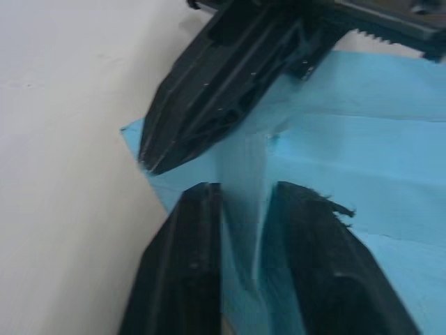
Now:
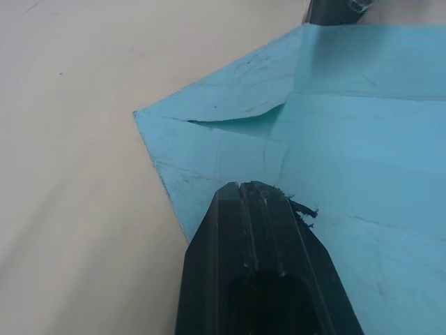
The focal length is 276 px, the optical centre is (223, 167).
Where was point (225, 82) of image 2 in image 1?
hidden
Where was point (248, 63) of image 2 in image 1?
hidden
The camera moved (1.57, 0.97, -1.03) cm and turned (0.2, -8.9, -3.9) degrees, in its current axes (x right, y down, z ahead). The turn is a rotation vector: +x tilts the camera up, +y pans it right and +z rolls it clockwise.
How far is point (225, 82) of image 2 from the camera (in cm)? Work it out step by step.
In image 1: hidden, so can't triangulate
Depth by eye ≈ 12.7 cm
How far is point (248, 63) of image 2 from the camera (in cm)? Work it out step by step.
In image 1: hidden, so can't triangulate
Depth by eye ≈ 13.1 cm
